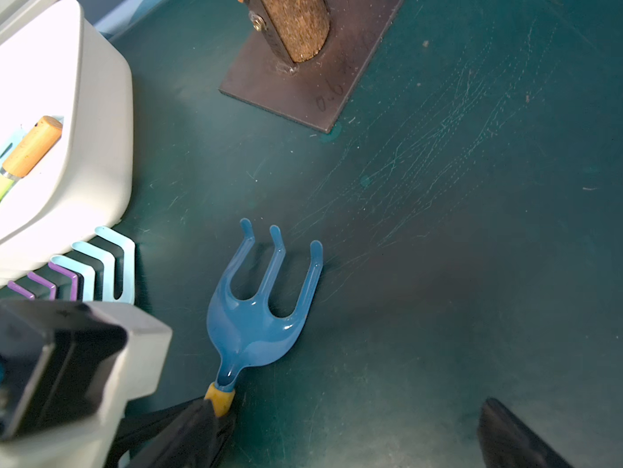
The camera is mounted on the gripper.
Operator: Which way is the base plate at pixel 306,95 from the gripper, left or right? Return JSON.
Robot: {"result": "left"}
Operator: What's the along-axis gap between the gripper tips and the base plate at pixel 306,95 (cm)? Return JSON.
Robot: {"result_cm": 23.6}
